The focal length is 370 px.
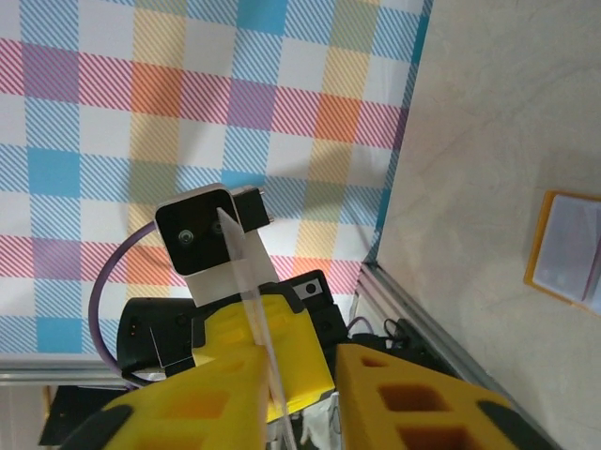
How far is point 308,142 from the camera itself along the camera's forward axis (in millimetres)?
756

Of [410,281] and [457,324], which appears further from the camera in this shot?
[410,281]

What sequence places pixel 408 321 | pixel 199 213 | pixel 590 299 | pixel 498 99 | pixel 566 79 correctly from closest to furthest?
pixel 199 213
pixel 590 299
pixel 566 79
pixel 498 99
pixel 408 321

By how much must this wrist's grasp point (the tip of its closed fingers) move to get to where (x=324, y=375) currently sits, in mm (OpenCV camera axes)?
(9, 22, 48)

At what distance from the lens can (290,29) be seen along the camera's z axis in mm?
689

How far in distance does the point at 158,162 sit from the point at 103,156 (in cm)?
9.8

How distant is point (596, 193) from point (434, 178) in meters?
0.27

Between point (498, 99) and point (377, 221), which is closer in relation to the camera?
point (498, 99)

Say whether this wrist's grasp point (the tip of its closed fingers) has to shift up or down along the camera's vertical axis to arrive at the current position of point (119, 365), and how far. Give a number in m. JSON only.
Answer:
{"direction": "down", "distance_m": 0.062}

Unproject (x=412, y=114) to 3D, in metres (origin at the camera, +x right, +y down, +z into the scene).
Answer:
(0.217, -0.208, 0.685)

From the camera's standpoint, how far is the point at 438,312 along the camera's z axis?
0.56m

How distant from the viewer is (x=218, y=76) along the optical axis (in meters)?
0.69

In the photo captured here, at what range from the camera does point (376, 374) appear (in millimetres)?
74

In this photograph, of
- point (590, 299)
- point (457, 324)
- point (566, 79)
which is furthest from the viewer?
point (457, 324)

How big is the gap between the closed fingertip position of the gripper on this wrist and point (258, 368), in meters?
0.02

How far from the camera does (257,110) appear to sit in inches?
28.27

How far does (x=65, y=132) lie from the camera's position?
0.67m

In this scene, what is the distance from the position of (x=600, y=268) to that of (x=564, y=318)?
0.06 metres

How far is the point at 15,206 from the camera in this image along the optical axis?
0.69 meters

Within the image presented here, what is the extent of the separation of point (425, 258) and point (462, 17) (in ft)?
1.25

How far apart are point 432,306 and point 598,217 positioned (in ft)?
0.92

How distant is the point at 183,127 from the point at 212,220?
0.56 meters

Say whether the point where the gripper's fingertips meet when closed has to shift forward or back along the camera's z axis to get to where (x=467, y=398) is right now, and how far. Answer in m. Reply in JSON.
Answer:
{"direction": "back", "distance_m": 0.029}

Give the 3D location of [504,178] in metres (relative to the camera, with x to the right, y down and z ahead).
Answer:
(0.256, -0.059, 0.450)

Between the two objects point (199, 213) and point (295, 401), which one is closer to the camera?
point (295, 401)

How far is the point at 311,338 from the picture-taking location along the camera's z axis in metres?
0.14

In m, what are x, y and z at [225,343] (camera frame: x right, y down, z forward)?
(-0.028, 0.047, 0.147)
